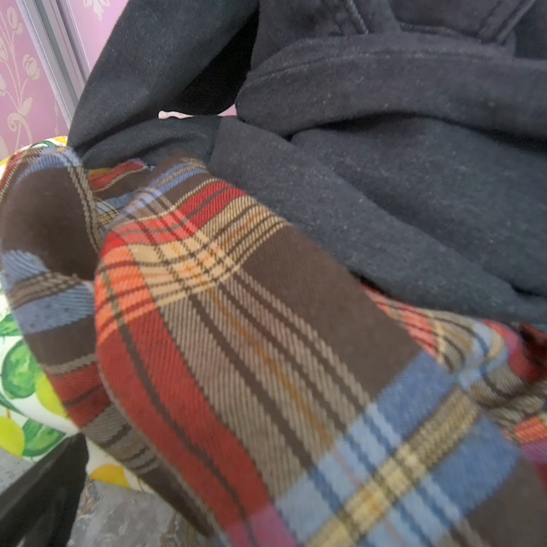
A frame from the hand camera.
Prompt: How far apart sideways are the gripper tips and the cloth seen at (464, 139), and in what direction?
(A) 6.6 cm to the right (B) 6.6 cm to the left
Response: A

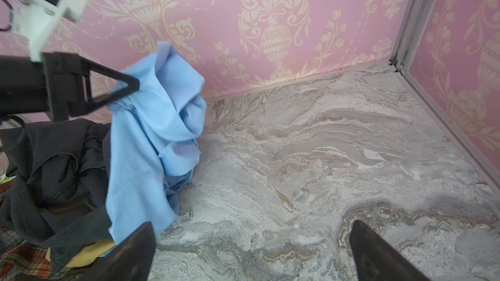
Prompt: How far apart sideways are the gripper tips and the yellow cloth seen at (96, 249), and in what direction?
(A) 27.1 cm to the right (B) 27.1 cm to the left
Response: B

